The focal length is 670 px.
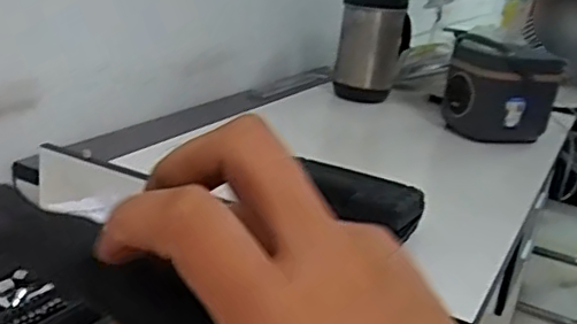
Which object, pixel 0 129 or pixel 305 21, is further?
pixel 305 21

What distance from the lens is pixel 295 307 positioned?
6.09 inches

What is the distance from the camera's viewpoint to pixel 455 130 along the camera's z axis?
4.885 ft

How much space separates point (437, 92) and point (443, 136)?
0.204 metres

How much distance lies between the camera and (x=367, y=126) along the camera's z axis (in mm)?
1647

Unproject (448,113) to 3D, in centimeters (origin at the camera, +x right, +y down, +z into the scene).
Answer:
(34.2, -10.5, 146.3)

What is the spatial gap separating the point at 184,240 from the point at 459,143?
140.5 cm

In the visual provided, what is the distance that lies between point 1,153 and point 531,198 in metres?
1.120

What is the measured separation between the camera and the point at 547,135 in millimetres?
1481

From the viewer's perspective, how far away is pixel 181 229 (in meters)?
0.149

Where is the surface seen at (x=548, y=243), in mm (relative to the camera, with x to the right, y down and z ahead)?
(963, 302, 2555)

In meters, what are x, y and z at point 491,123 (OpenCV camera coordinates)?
(0.413, -0.078, 1.401)

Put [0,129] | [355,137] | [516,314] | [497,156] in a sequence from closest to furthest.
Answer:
1. [0,129]
2. [497,156]
3. [355,137]
4. [516,314]

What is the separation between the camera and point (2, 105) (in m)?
0.987

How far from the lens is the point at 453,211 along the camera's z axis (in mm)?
1654

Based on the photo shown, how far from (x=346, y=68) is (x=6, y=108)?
0.855 meters

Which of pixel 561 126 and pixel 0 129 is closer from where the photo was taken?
pixel 0 129

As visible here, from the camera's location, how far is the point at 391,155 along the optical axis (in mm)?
1644

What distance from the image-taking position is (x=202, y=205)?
5.93 inches

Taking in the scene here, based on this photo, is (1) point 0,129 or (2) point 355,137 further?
(2) point 355,137

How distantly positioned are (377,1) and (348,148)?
0.361m

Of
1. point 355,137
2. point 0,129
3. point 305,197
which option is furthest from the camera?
point 355,137

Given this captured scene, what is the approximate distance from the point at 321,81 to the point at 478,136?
0.431 m
